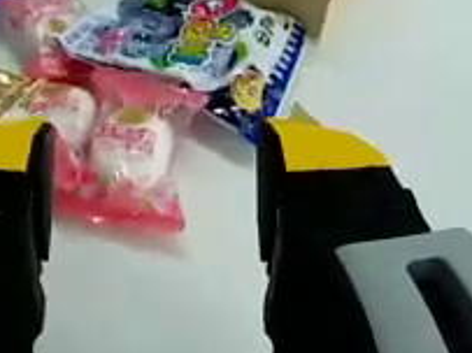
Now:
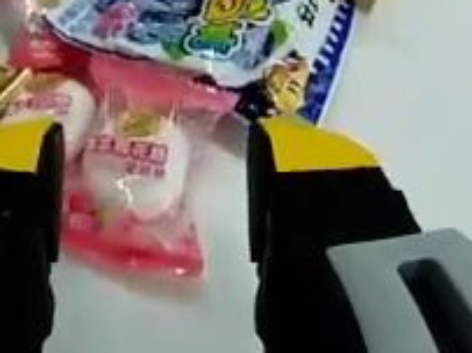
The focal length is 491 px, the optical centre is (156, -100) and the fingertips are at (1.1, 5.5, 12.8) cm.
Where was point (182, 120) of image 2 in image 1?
[166, 114]
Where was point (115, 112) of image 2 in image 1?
[114, 109]
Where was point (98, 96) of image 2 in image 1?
[99, 98]
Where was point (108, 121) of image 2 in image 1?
[109, 115]
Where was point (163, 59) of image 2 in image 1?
[151, 69]
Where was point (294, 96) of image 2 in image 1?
[252, 98]
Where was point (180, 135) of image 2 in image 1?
[165, 125]
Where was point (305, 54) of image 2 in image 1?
[262, 68]
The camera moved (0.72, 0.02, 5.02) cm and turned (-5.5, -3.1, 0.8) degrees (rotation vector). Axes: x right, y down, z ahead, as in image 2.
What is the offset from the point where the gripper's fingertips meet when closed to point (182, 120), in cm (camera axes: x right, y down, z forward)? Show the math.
Match in image 1: (166, 114)
Lens distortion: noticeable, but triangulation still works here
Without the rotation = (166, 114) rotated by (5.5, 3.1, -0.8) degrees = (194, 60)
Shift in y = 60 - 120 = -60 px
Pixels from centre = 60 - (-100) = 160 px
Depth = (focal length · move down - pixels from centre · move ahead) / shift = (491 · 0.02 - 160 · 5.02) / (-60) = (9.82 - 803.2) / (-60) = -793.38 / (-60) = 13.2 cm
Right of the camera ≈ 0.7 cm
Down from the camera ≈ 6.4 cm
Offset = (right, down, depth) - fingertips = (0.7, 6.4, 13.2) - (1.1, 5.5, 12.8) = (-0.4, 0.9, 0.4) cm
Would the fingertips close on that exact spot? yes
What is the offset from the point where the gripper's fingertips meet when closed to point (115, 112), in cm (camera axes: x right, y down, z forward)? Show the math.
Match in image 1: (114, 109)
Lens distortion: noticeable, but triangulation still works here
Without the rotation = (114, 109) rotated by (5.5, 3.1, -0.8) degrees = (144, 55)
Shift in y = 55 - 112 = -57 px
Pixels from centre = 55 - (-100) = 155 px
Depth = (focal length · move down - pixels from centre · move ahead) / shift = (491 · 0.02 - 155 · 5.02) / (-57) = (9.82 - 778.1) / (-57) = -768.28 / (-57) = 13.5 cm
Right of the camera ≈ -1.2 cm
Down from the camera ≈ 6.3 cm
Offset = (right, down, depth) - fingertips = (-1.2, 6.3, 13.5) - (1.1, 5.5, 12.8) = (-2.3, 0.8, 0.7) cm
Would the fingertips close on that exact spot? maybe
